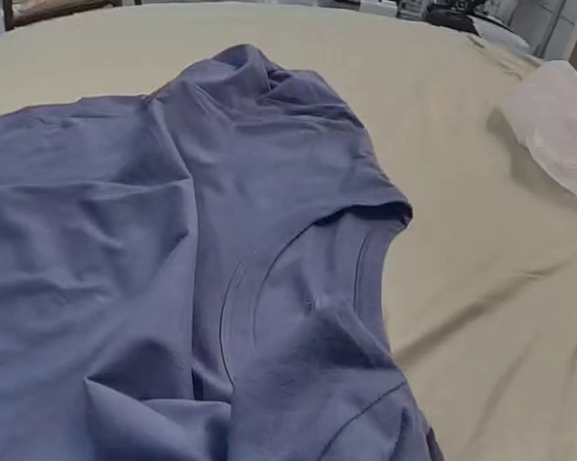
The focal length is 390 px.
Point [181, 377] has a depth from the camera of 17.6cm.
Point [190, 382] has a depth from the camera of 17.6cm.
Point [469, 200] has a depth from the camera of 31.4cm.
Point [501, 63] has a depth from the camera of 70.2cm.
Point [60, 244] has a depth from the camera of 23.6cm.
Point [490, 33] has a depth from the camera of 207.4cm.
